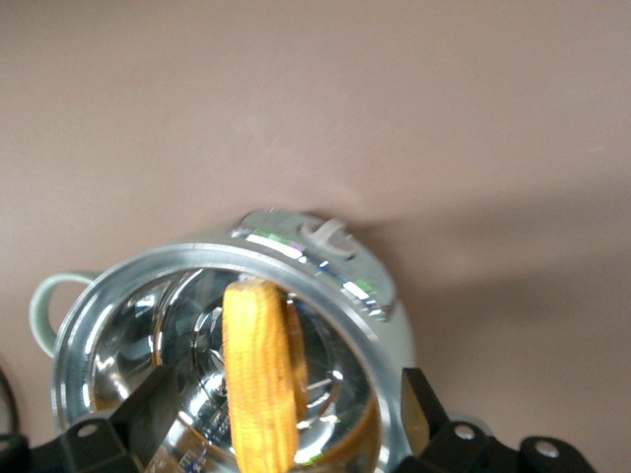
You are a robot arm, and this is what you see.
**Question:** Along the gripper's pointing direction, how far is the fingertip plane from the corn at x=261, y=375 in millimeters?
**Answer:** 105

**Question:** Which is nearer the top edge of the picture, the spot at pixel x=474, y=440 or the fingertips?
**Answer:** the fingertips

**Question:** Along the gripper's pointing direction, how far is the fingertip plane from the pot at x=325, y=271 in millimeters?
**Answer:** 68

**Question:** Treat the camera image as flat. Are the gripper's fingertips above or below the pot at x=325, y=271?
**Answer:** below

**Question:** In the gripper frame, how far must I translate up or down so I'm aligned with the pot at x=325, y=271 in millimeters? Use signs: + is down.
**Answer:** -32

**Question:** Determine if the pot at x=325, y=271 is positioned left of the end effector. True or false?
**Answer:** false

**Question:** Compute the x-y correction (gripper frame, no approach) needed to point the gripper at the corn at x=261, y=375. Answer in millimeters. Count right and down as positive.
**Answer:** (-29, 52)

